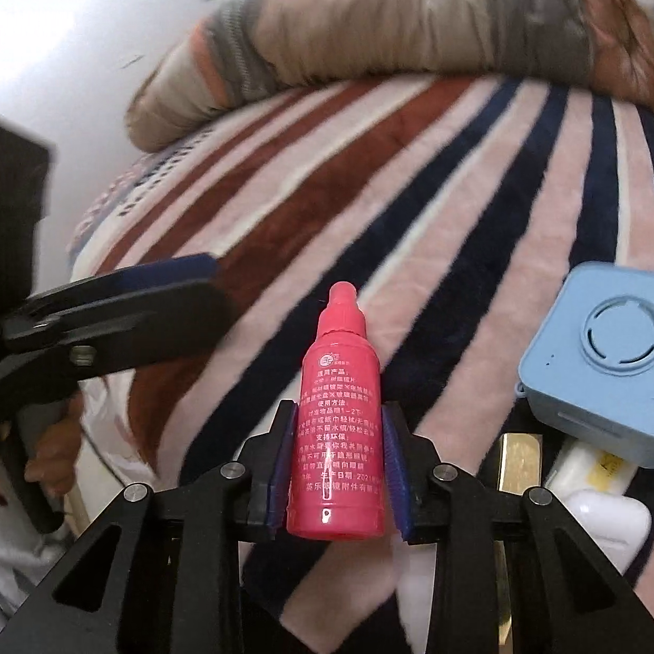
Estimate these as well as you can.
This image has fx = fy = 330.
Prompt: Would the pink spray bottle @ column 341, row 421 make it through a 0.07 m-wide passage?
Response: Yes

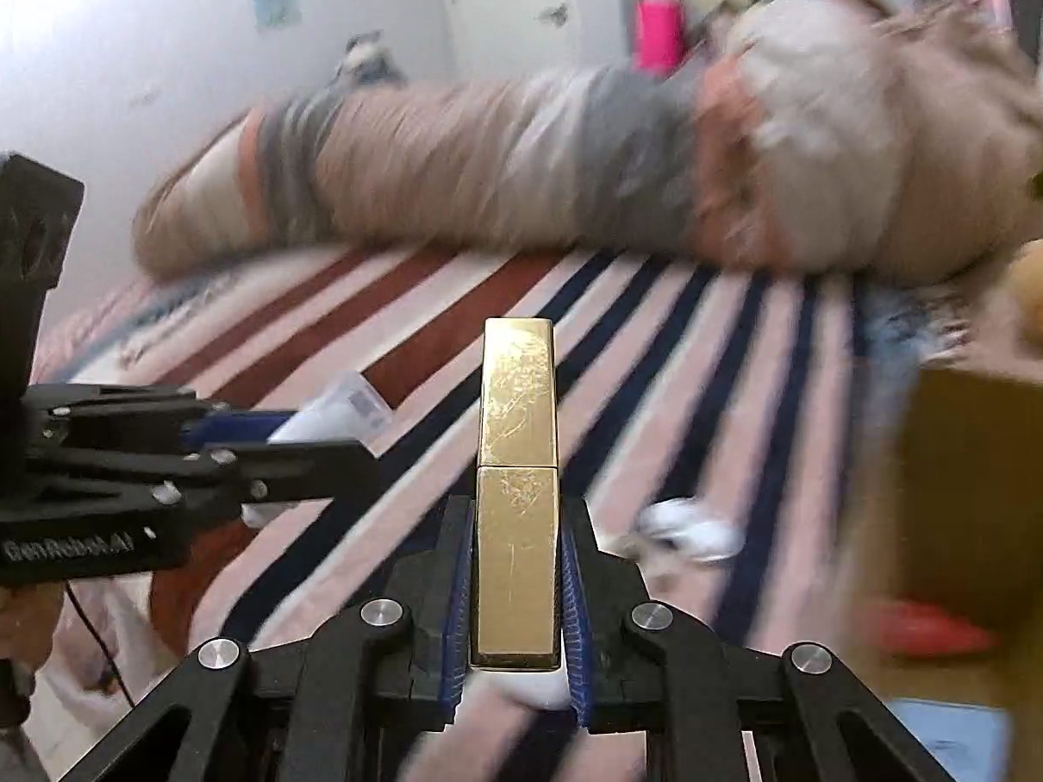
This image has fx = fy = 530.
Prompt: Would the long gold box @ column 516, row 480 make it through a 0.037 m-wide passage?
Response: Yes

